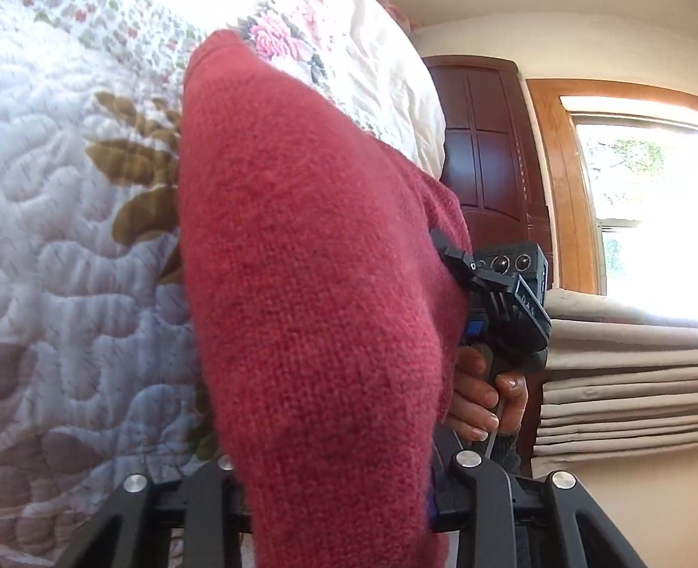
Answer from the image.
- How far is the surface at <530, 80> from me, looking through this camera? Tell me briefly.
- Looks like 109.9 cm.
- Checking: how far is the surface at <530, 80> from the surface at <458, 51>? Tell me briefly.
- Close to 43.0 cm.
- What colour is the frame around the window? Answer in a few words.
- Orange-brown
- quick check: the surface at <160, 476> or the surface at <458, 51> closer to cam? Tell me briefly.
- The surface at <160, 476>, by the look of it.
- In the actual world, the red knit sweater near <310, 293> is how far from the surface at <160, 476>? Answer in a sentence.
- They're about 10.4 cm apart.
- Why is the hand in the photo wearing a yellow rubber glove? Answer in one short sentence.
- The hand isn't wearing a glove; its fingers are bare.
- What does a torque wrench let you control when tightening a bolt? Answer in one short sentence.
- It lets you control how much twisting force is applied to the bolt.
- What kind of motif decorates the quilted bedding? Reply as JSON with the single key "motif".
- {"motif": "flowers and leaves"}
